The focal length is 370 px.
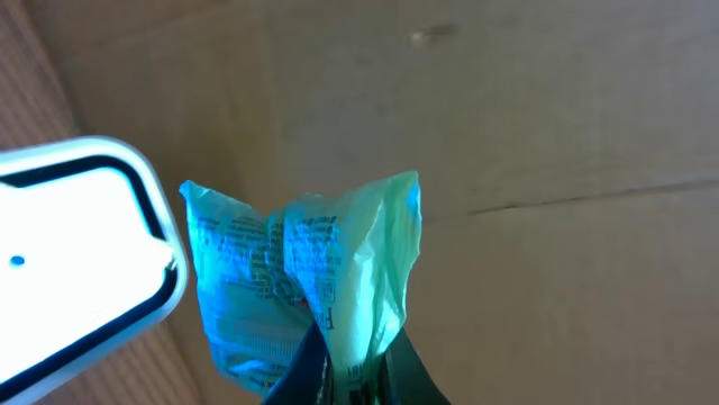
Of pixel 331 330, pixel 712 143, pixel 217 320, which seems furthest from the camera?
pixel 712 143

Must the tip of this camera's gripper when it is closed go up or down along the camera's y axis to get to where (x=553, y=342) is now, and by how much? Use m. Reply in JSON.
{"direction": "down", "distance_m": 0.050}

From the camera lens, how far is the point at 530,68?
0.573 feet

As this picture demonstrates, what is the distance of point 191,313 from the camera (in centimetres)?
27.4

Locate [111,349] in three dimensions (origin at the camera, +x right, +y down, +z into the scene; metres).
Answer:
(-0.103, 0.063, 0.153)

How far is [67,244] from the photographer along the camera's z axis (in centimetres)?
14.1

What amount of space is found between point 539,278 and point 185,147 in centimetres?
22.9

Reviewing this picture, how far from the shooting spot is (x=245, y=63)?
0.207 meters

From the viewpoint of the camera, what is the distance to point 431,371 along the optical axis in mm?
244

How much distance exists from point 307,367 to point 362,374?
1.2 centimetres

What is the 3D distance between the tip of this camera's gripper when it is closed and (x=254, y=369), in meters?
0.031

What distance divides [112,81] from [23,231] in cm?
13.7

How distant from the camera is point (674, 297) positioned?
0.631 ft

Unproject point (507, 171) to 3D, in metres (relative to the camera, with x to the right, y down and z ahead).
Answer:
(0.080, -0.015, 0.192)

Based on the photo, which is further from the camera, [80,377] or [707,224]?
[80,377]

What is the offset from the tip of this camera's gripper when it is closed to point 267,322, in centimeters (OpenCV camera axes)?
(-2.3, -0.3, 0.2)

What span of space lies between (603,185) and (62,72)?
324 millimetres

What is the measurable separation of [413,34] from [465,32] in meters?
0.025

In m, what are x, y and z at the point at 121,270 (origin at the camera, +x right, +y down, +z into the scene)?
(-0.101, 0.030, 0.156)

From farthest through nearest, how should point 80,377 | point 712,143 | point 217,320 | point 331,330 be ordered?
point 80,377 → point 712,143 → point 217,320 → point 331,330

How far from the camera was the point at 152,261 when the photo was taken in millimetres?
166

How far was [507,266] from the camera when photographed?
0.209 meters

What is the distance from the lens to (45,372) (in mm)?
132

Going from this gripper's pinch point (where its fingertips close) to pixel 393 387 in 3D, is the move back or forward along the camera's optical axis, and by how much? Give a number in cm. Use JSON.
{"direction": "back", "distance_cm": 3.5}

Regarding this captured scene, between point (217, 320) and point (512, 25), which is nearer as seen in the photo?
point (217, 320)

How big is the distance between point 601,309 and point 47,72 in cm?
35.7

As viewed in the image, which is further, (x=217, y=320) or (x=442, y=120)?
(x=442, y=120)
